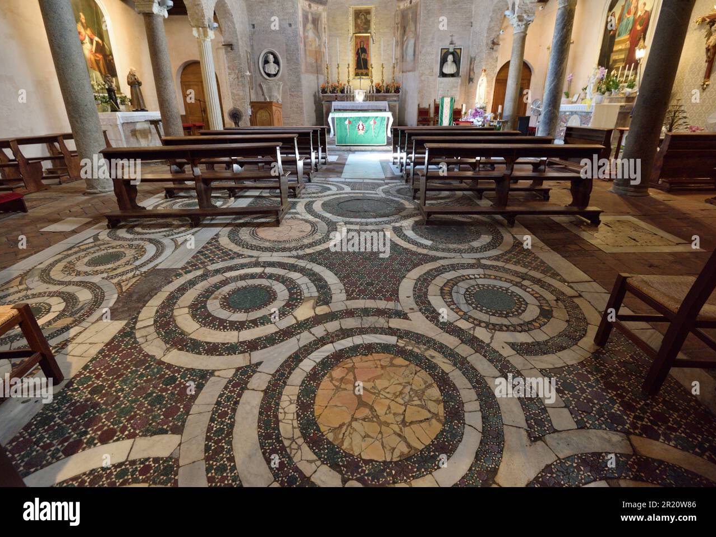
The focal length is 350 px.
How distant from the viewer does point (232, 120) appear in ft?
44.4

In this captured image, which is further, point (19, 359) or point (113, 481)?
point (19, 359)

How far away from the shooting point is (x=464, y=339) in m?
2.33

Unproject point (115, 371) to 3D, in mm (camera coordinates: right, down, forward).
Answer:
(-1460, 619, 2109)

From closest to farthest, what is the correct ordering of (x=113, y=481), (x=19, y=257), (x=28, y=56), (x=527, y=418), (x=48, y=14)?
1. (x=113, y=481)
2. (x=527, y=418)
3. (x=19, y=257)
4. (x=48, y=14)
5. (x=28, y=56)

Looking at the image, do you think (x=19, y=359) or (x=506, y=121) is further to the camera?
(x=506, y=121)

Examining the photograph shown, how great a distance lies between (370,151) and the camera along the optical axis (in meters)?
11.3

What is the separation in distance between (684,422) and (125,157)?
18.3 ft

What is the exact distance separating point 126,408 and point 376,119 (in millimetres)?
10981

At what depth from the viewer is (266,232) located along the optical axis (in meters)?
4.24

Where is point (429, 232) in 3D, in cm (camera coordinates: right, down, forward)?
(86, -43, 418)

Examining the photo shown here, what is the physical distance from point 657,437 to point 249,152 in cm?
458

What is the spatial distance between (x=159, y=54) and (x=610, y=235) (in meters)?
9.36

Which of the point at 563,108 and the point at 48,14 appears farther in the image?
the point at 563,108

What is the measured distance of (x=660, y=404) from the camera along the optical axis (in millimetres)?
1829

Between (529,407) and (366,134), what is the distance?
428 inches

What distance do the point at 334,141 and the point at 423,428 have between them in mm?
13667

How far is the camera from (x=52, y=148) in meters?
7.32

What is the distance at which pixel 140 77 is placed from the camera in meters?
12.4

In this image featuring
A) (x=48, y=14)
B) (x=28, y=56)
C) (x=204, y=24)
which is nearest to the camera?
(x=48, y=14)

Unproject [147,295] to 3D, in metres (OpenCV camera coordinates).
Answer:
(-1.75, 0.23, 2.91)

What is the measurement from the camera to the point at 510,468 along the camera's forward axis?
151 centimetres

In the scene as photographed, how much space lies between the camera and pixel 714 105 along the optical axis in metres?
7.79
